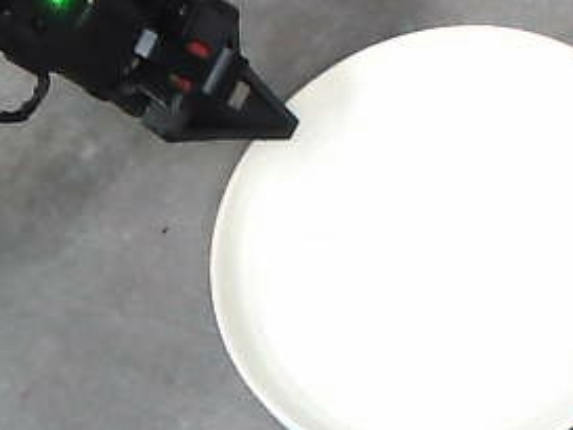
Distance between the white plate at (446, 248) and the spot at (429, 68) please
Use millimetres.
93 millimetres

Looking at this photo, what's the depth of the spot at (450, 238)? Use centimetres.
43.6 centimetres

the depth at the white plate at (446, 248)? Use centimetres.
43.4 centimetres

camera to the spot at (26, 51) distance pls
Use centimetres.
38.4 centimetres

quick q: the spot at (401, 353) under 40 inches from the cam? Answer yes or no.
yes

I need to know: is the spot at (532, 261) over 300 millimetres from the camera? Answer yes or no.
yes

